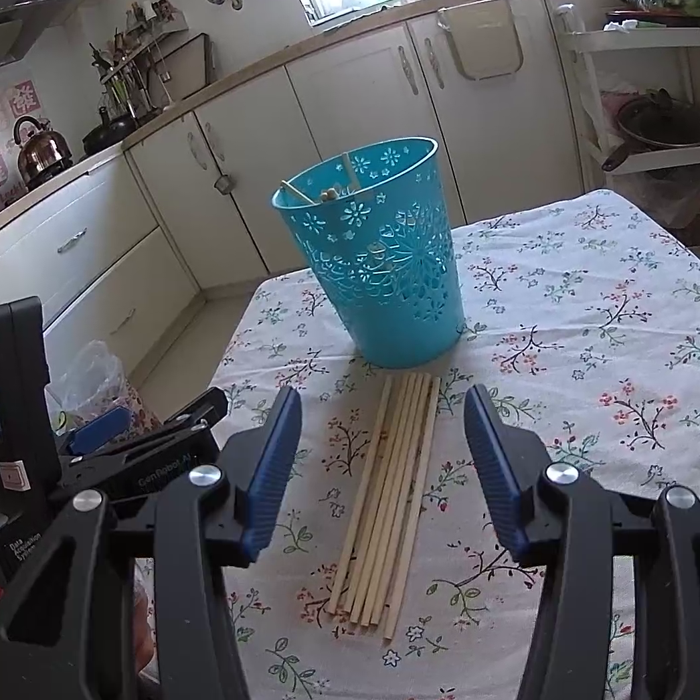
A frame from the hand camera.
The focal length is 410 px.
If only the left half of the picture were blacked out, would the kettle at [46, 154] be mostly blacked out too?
Yes.
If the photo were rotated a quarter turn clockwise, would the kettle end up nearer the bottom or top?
Top.
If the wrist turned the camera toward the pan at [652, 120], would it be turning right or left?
Right.
